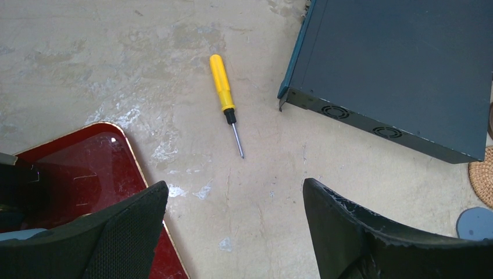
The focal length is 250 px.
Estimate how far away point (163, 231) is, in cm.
29.6
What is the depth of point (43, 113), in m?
0.306
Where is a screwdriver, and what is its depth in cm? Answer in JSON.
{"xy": [218, 70], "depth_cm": 33.5}
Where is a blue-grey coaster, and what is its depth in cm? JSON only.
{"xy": [475, 221], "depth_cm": 36.1}
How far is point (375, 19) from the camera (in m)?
0.356
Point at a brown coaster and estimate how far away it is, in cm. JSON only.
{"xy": [479, 168], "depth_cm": 37.8}
